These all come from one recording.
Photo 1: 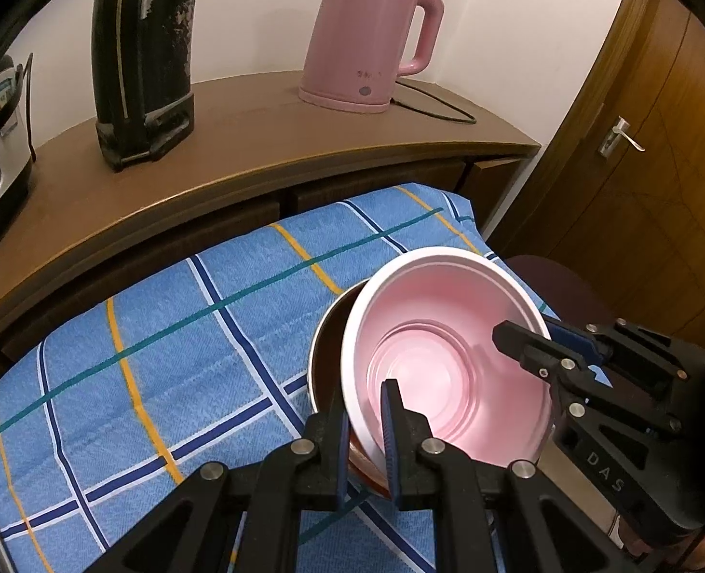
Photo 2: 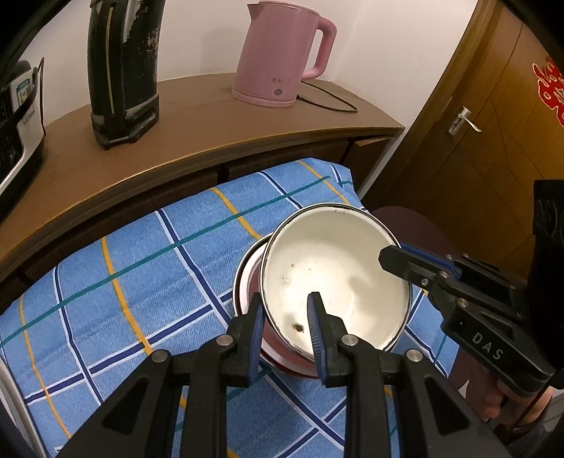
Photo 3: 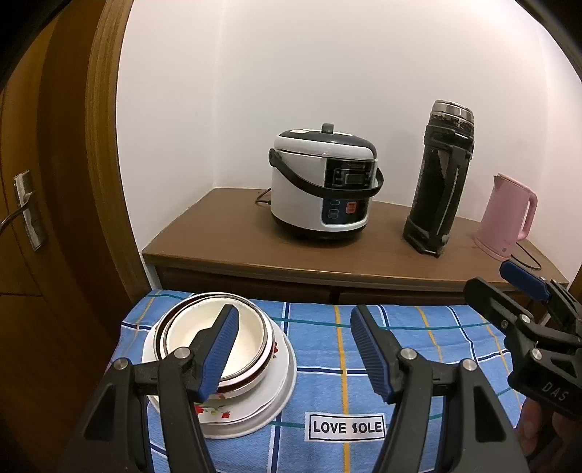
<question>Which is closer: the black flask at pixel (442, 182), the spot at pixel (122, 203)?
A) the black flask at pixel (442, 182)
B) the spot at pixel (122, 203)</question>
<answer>B) the spot at pixel (122, 203)</answer>
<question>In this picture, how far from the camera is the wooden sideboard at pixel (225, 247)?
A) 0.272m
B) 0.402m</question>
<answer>B) 0.402m</answer>
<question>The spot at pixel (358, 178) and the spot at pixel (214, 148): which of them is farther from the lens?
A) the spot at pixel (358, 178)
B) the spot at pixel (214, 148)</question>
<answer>B) the spot at pixel (214, 148)</answer>
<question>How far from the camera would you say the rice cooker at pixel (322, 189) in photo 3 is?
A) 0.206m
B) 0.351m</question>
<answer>B) 0.351m</answer>
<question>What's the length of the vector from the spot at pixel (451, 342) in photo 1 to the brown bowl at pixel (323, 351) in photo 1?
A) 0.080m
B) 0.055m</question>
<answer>A) 0.080m</answer>
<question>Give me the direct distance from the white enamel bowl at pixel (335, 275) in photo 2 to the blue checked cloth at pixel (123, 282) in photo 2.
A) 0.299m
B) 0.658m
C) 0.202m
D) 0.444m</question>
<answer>C) 0.202m</answer>
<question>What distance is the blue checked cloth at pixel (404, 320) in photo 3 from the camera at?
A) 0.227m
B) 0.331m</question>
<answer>B) 0.331m</answer>
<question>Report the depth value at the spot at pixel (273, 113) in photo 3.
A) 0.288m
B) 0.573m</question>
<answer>B) 0.573m</answer>
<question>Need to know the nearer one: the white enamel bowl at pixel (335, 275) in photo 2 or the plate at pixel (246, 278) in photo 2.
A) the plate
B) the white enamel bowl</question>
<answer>A) the plate</answer>
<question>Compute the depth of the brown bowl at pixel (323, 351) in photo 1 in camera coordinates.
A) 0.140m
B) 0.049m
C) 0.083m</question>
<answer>A) 0.140m</answer>
